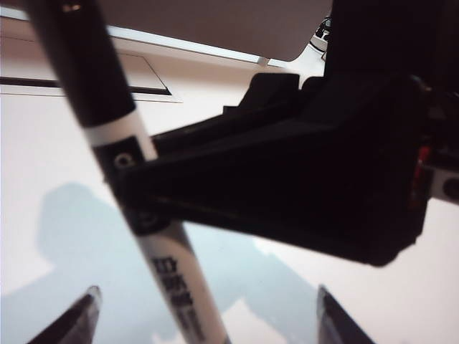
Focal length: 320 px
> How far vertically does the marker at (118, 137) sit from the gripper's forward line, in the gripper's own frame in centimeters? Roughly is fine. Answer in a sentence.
Relative to where the jaws point in the wrist view, the marker at (118, 137) is 5 cm up.
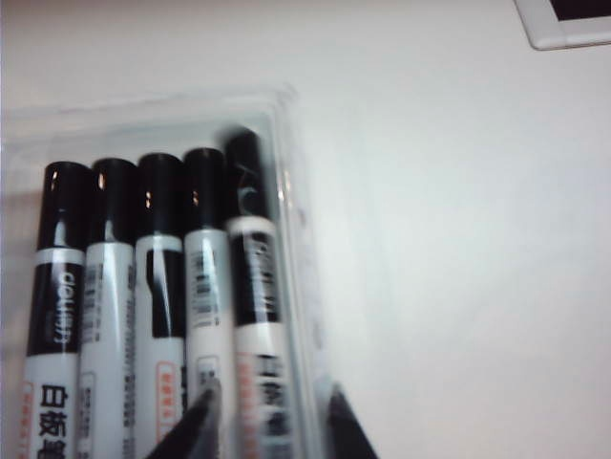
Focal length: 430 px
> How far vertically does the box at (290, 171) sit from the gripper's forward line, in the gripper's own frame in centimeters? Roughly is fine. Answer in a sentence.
Relative to where the jaws point in the wrist view, the box at (290, 171) is 2 cm up.
